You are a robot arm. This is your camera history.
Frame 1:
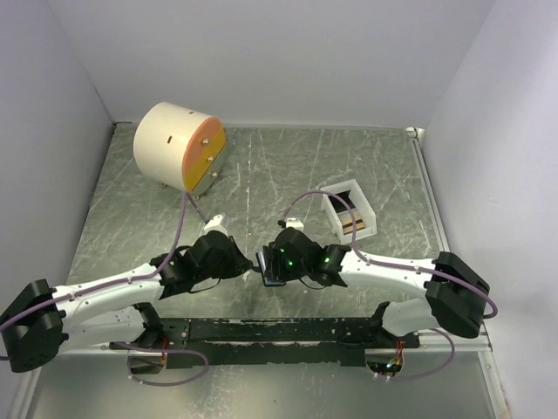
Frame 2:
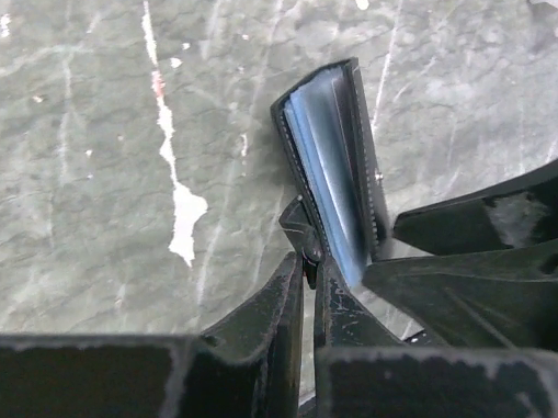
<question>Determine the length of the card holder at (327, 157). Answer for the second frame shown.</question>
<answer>approx. 9.5 cm</answer>
